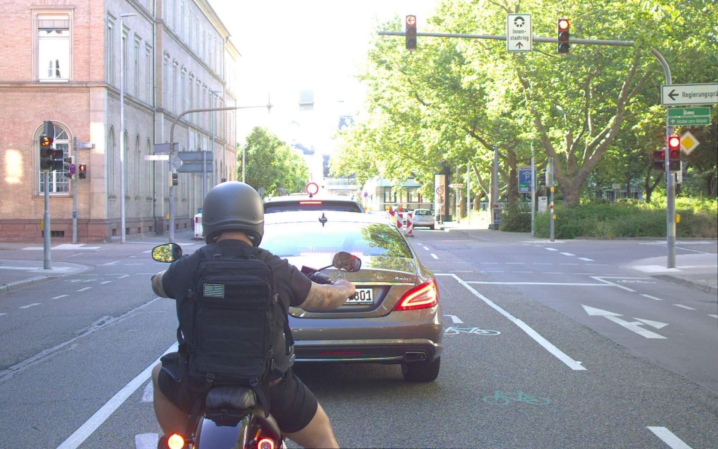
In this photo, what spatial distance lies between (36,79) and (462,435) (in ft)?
139

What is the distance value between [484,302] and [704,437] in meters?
11.4

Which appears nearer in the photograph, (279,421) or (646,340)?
(279,421)

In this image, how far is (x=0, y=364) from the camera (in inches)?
495

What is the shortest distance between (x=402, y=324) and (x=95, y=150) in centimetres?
4009

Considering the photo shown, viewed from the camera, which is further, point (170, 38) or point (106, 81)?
point (170, 38)

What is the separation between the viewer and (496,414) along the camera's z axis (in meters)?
9.26

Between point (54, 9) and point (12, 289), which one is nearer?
point (12, 289)

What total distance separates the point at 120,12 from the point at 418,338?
41.7 meters

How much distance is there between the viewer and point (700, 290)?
24.3 meters

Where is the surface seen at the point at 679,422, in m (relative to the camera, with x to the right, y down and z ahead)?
(2.29, 1.42, 9.10)

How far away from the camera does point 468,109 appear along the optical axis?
73.3m

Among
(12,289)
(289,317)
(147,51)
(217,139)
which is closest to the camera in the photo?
(289,317)

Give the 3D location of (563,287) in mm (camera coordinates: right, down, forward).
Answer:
(3844, 1237, 23786)

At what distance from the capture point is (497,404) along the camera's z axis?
971 cm

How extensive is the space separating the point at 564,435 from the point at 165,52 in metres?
53.7

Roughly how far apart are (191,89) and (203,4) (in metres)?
7.39

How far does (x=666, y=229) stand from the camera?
52082 millimetres

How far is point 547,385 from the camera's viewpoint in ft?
35.7

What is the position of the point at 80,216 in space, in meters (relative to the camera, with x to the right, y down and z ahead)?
(-10.43, -0.11, 48.43)

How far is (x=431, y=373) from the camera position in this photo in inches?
412

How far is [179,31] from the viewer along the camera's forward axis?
206ft

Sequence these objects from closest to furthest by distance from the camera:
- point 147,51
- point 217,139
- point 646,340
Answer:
1. point 646,340
2. point 147,51
3. point 217,139
